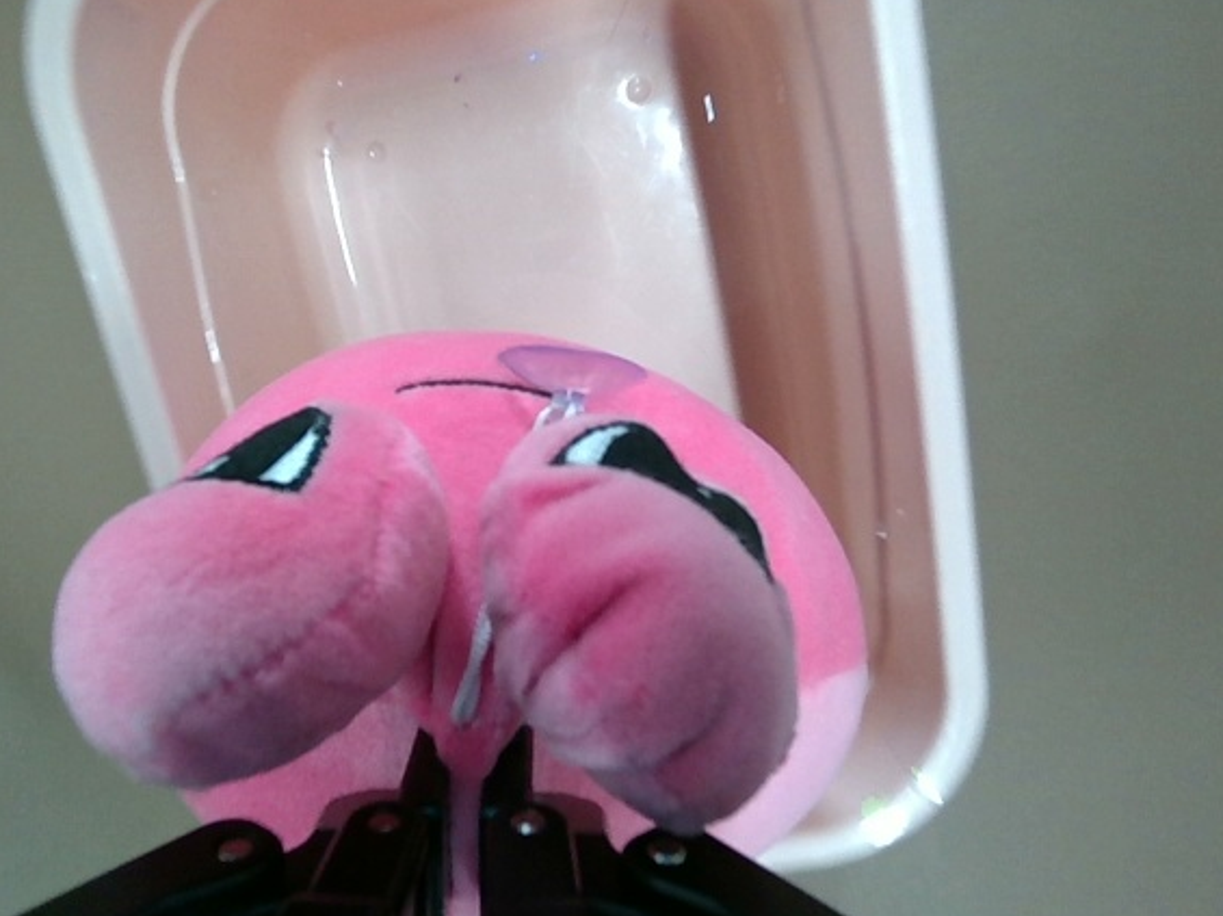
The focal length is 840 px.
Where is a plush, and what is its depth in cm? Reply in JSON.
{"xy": [410, 542], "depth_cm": 11.7}
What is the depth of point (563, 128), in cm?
35.7
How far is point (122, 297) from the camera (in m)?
0.267
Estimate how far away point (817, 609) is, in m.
0.170
